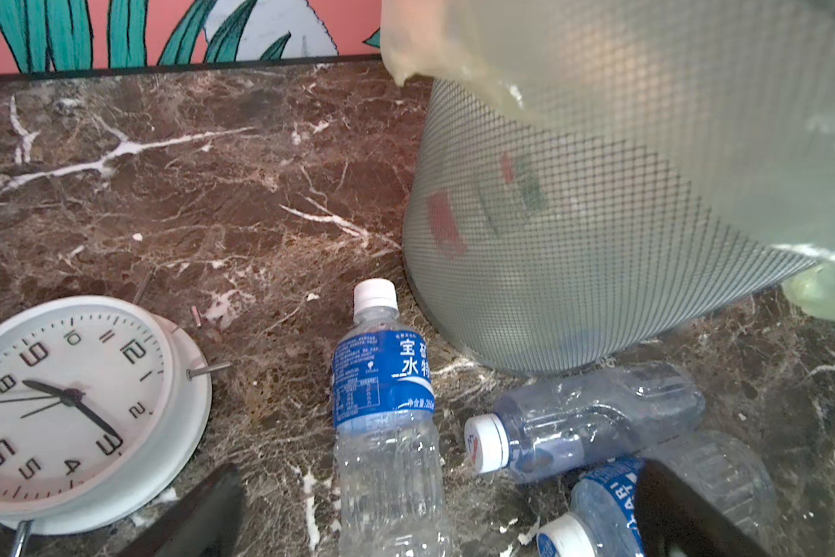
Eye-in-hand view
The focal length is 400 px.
Operator: If the camera were level and pointing due south, would the clock at (61, 410) be toward the west or east?
Robot: East.
Operator: Which way would a fan aimed from the clock at (61, 410) at the blue-labelled bottle at (385, 422) push the air, left or right as seen by the camera?
Robot: Right.
Operator: Someone sees this photo reflected in a mirror. Which half, left or right, should they look at to find the part of the bin at (554, 268)?
Robot: Left.
